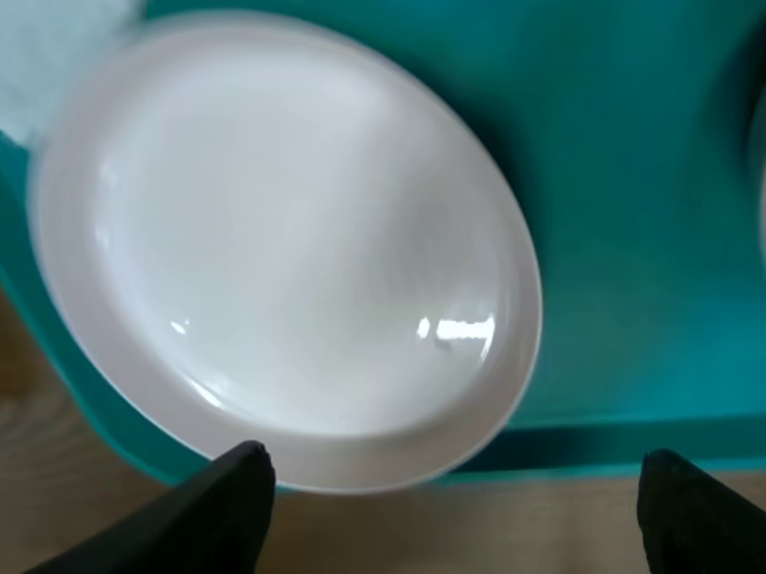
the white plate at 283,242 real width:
189mm
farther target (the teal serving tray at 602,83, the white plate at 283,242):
the white plate
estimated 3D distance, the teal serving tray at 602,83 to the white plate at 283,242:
124mm
